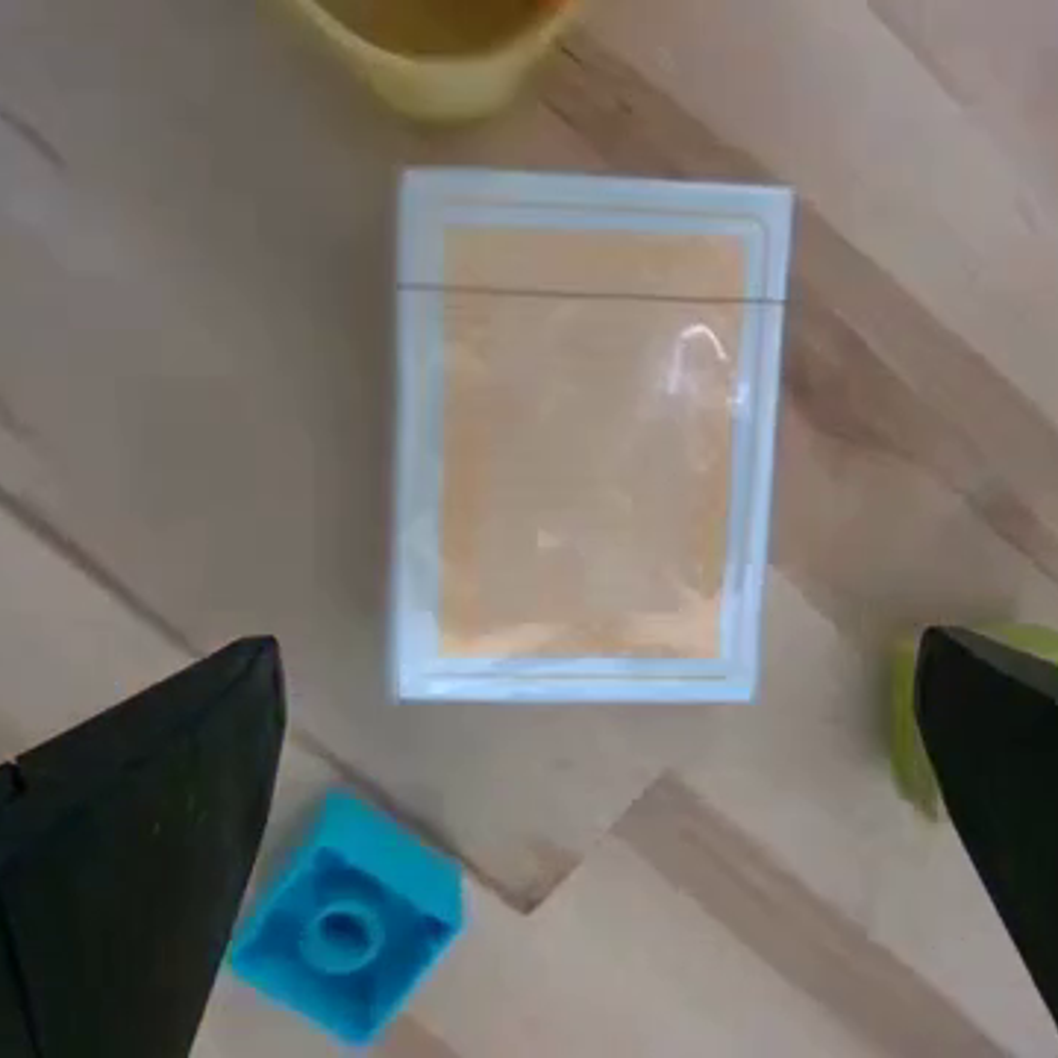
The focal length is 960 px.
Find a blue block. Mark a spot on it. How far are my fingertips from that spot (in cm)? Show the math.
Where the fingertips would meet: at (624, 685), depth ≈ 10.9 cm
Blue block: at (357, 915), depth ≈ 17.2 cm
Ahead = object depth − fingertip depth = 17.2 − 10.9 = 6.3 cm
Right of the fingertips ≈ -4.2 cm
Down from the fingertips ≈ 5.2 cm
Distance = √(ahead² + right² + down²) = √(6.3² + (-4.2)² + 5.2²) = 9.2 cm
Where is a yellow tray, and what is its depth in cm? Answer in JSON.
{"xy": [436, 86], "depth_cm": 15.5}
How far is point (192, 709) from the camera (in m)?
0.084
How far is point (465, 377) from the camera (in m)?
0.160
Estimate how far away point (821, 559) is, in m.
0.191
